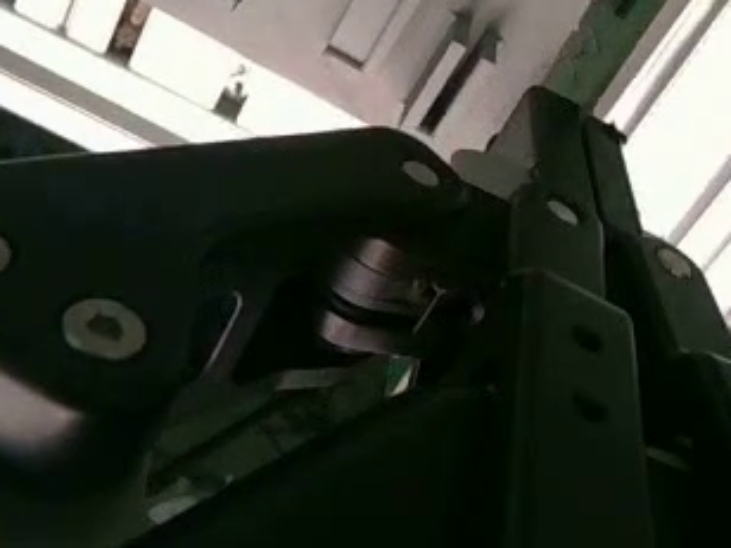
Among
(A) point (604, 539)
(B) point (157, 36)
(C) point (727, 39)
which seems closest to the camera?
(A) point (604, 539)

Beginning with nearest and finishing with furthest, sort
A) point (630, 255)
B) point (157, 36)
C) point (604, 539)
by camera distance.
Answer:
point (604, 539), point (630, 255), point (157, 36)

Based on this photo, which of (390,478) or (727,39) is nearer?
(390,478)

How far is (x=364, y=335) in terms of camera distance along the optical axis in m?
0.116

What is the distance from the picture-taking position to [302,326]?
0.114 metres

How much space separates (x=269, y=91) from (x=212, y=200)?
0.234 m

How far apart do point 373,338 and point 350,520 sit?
0.142 feet

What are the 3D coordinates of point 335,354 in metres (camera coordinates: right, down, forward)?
(-0.003, 0.009, 0.115)

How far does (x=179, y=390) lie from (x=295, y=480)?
0.012 meters

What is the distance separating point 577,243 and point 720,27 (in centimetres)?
20.3

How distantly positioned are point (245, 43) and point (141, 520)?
24.9 cm

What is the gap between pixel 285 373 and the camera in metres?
0.111

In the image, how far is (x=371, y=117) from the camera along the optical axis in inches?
12.41

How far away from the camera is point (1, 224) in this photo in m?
0.083

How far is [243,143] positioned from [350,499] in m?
0.047

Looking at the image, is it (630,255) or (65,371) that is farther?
(630,255)

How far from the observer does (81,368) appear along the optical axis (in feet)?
0.243

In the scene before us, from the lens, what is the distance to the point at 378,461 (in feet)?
0.262

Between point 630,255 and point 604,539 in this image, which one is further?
point 630,255

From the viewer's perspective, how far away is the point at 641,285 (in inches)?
4.74

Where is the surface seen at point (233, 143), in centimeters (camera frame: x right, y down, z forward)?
(-1.4, -1.5, 10.7)

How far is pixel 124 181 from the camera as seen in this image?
0.309 feet

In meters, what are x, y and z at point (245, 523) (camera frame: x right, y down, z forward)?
(-0.008, 0.018, 0.071)
